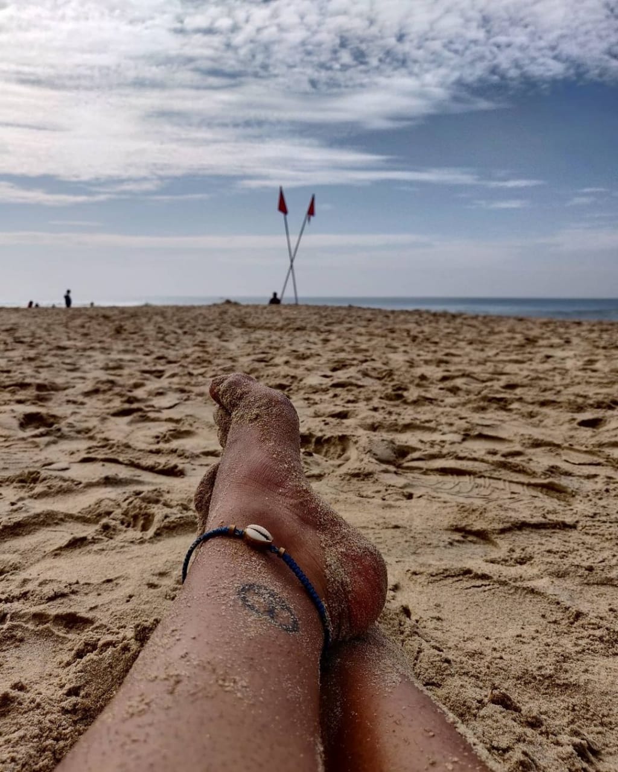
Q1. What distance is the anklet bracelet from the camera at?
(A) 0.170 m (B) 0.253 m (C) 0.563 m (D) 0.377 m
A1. (D) 0.377 m

